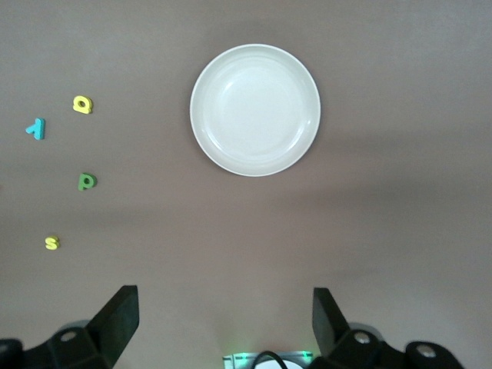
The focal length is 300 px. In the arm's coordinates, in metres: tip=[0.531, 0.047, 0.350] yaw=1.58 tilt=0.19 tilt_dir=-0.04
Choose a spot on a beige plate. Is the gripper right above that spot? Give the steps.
Beige plate: at (254, 110)
Going straight down, the gripper lands at: (241, 158)
Gap right in the picture ≈ 0.023 m
Gap up in the picture ≈ 0.078 m
Picture right, in the arm's axes = (cos(yaw), sin(yaw)) = (cos(1.58), sin(1.58)) = (-0.009, 1.000)
Picture up, in the arm's axes = (-sin(yaw), cos(yaw)) = (-1.000, -0.009)
Move = gap right × picture right + gap up × picture up = 0.023 × (-0.009, 1.000) + 0.078 × (-1.000, -0.009) = (-0.078, 0.022) m
Goal = tip + move = (0.531, 0.047) + (-0.078, 0.022) = (0.453, 0.069) m
Distance to move = √((-0.078)² + 0.022²) = 0.081 m
Lined up (within 0.02 m)? 0.081 ≥ 0.02, so no
